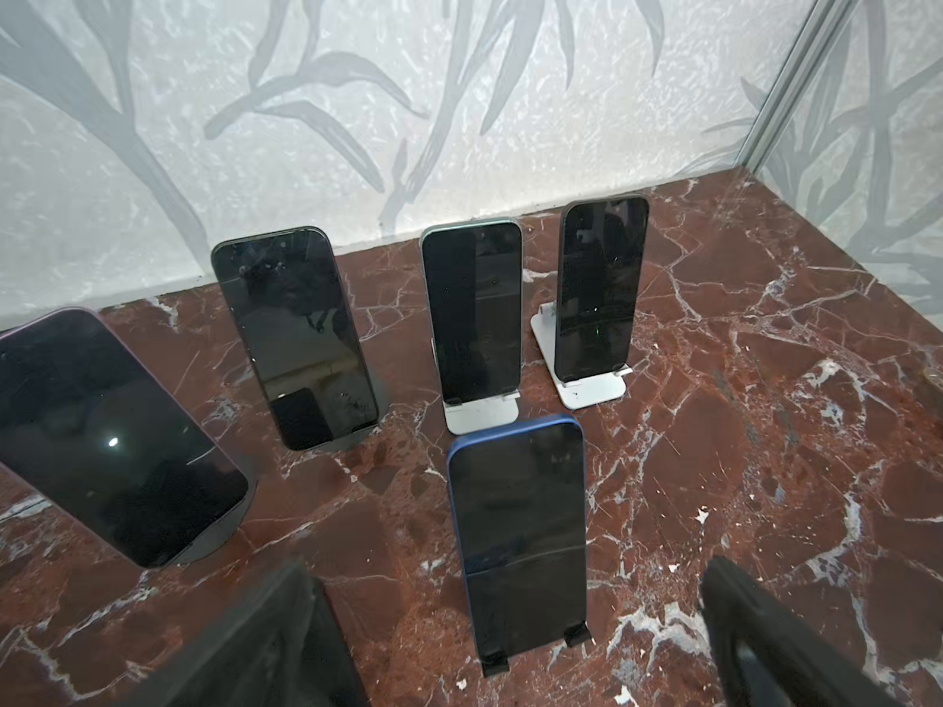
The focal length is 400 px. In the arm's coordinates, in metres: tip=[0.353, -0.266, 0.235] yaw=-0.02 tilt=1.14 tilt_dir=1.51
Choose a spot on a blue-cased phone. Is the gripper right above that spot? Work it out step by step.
Blue-cased phone: pixel (514, 467)
Spot straight below the gripper: (484, 644)
Gap right in the image: about 0.010 m
Gap up in the image: about 0.062 m
Image right, in the arm's axes = (cos(yaw), sin(yaw)) = (cos(-0.02), sin(-0.02)) = (1.000, -0.020)
Image up, in the arm's axes = (-sin(yaw), cos(yaw)) = (0.020, 1.000)
Move = gap right * image right + gap up * image up = 0.010 * (1.000, -0.020) + 0.062 * (0.020, 1.000) = (0.011, 0.062) m
Target = tip + move = (0.353, -0.266) + (0.011, 0.062) = (0.364, -0.204) m
Length of the move = sqrt(0.011^2 + 0.062^2) = 0.063 m
Lined up (within 0.02 m)? 0.063 >= 0.02, so no
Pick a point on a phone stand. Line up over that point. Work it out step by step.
Phone stand: pixel (494, 410)
Spot straight below the gripper: (484, 644)
Gap right in the image: about 0.005 m
Gap up in the image: about 0.169 m
Image right, in the arm's axes = (cos(yaw), sin(yaw)) = (cos(-0.02), sin(-0.02)) = (1.000, -0.020)
Image up, in the arm's axes = (-sin(yaw), cos(yaw)) = (0.020, 1.000)
Move = gap right * image right + gap up * image up = 0.005 * (1.000, -0.020) + 0.169 * (0.020, 1.000) = (0.008, 0.169) m
Target = tip + move = (0.353, -0.266) + (0.008, 0.169) = (0.361, -0.097) m
Length of the move = sqrt(0.008^2 + 0.169^2) = 0.169 m
Already lined up (within 0.02 m)? 0.169 >= 0.02, so no
